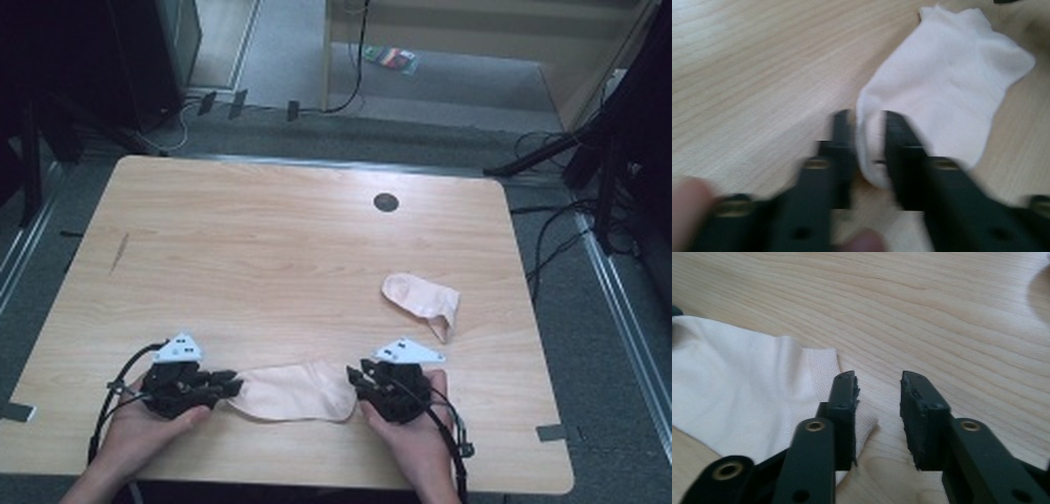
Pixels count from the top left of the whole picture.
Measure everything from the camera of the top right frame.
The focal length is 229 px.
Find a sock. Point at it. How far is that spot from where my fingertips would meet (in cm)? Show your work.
Where the fingertips would meet: at (863, 141), depth: about 11.4 cm
Sock: at (946, 78), depth: about 14.8 cm
Forward = object depth - fingertip depth = 14.8 - 11.4 = 3.4 cm
Right of the fingertips: about 5.7 cm
Down from the fingertips: about -3.8 cm
Straight-line distance = sqrt(forward^2 + right^2 + down^2) = sqrt(3.4^2 + 5.7^2 + (-3.8)^2) = 7.6 cm
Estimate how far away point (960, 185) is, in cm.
6.0
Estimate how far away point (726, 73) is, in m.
0.112
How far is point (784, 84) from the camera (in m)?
0.119
